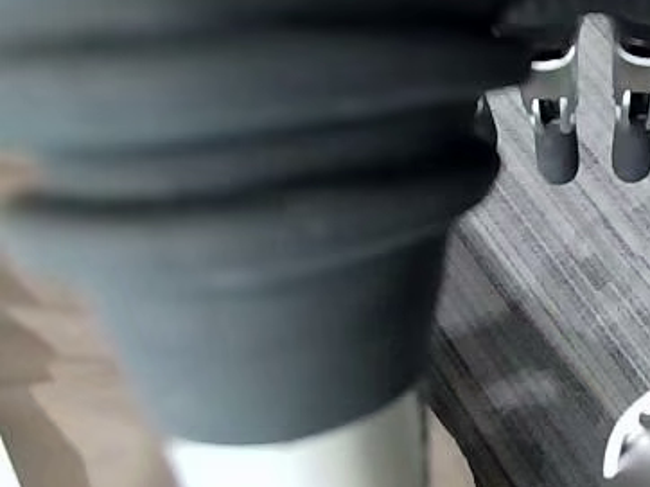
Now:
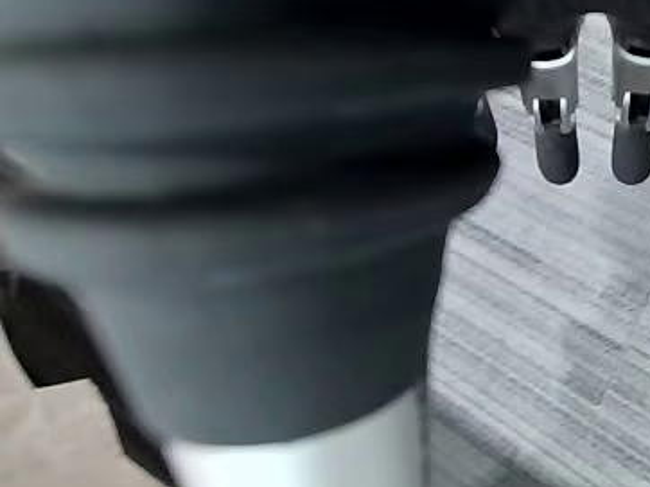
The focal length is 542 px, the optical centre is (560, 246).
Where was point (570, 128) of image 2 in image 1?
on the gripper
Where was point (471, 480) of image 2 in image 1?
[483, 312]
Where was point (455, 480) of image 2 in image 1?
[471, 308]
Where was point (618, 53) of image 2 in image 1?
on the gripper
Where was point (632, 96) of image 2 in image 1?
on the gripper
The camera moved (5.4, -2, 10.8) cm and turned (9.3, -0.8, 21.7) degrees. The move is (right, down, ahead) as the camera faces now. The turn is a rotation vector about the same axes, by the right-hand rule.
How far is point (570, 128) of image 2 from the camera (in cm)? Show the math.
In image 1: it moves with the camera, so can't triangulate
Depth ~ 17.0 cm
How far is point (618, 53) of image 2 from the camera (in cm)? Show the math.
In image 1: it moves with the camera, so can't triangulate
Depth ~ 15.1 cm
